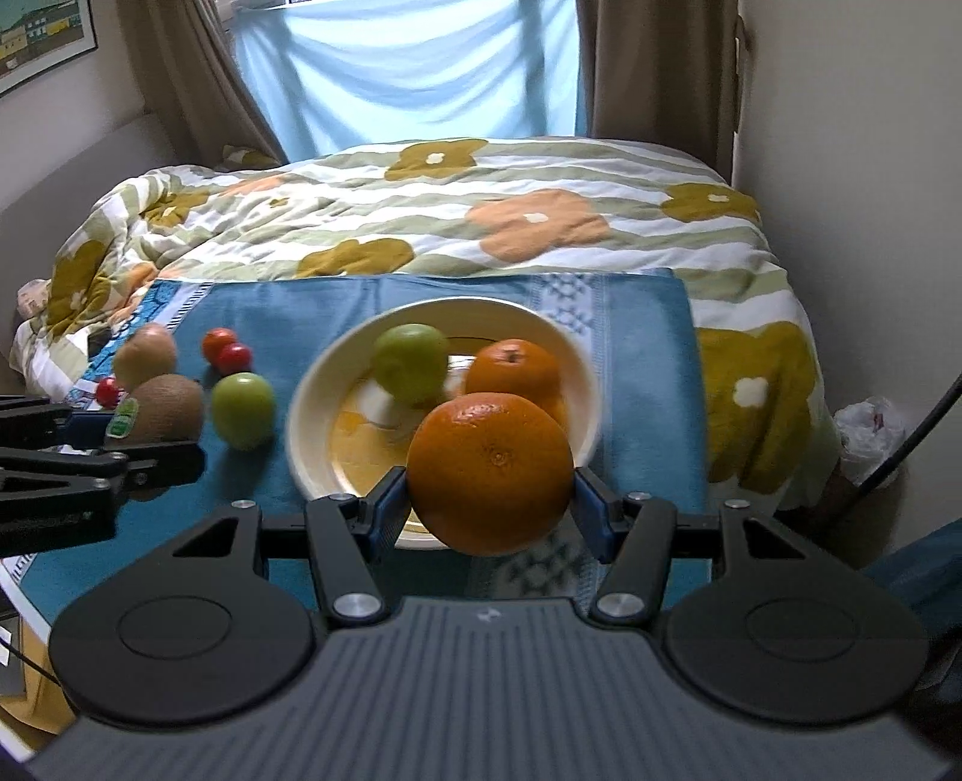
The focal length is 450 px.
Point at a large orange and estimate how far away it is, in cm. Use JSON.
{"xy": [490, 472], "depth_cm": 11.8}
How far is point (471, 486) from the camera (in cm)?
11.7
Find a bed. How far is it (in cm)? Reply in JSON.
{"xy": [421, 205], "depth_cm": 94.9}
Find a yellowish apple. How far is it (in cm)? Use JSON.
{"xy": [144, 355], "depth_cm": 31.6}
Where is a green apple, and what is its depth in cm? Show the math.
Position in the image: (412, 361)
Edge pixels: (404, 406), (414, 323)
Size in the image = √((414 − 404)² + (406 − 323)²) = 84 px
Real size ≈ 5.4 cm
Depth = focal length × real size / size in the image = 450 × 5.4 / 84 = 28.9 cm
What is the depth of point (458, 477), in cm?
11.8
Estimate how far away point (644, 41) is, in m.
1.003
